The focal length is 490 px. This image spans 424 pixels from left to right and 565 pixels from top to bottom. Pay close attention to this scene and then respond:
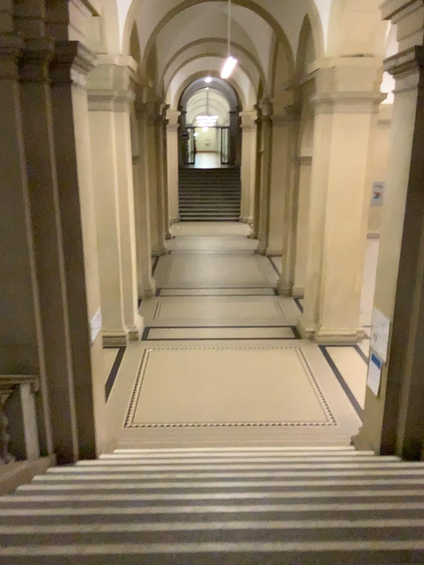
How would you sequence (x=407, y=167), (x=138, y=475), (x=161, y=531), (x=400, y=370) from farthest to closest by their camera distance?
(x=400, y=370)
(x=407, y=167)
(x=138, y=475)
(x=161, y=531)

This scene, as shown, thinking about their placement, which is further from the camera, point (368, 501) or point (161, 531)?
point (368, 501)

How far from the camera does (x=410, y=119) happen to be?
4.26m

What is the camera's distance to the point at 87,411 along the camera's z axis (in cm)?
481

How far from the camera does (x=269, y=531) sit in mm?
2533

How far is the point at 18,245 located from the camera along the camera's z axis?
161 inches

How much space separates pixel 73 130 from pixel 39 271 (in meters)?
1.24

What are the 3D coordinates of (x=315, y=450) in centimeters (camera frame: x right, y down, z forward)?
(100, 163, 475)

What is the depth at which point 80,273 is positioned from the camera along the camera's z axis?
4.48 meters

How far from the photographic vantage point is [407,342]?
463 centimetres

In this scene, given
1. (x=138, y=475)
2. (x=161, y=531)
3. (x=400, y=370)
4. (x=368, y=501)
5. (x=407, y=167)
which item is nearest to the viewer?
(x=161, y=531)

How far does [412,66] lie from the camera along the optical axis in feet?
13.6

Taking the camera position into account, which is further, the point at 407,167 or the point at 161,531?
the point at 407,167

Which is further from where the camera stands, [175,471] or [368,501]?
[175,471]

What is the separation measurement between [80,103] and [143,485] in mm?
3138

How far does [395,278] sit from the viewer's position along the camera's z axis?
4557 mm

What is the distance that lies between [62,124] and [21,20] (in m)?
0.79

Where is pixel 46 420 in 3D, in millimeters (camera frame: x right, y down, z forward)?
(-1502, 1251, 4440)

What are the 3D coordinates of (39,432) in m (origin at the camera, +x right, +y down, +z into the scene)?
(-1.54, 1.34, 4.38)

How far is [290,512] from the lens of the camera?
2846mm

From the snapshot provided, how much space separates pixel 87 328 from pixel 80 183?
137cm

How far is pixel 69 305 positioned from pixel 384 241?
3.06 m

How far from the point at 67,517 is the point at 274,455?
2267 mm
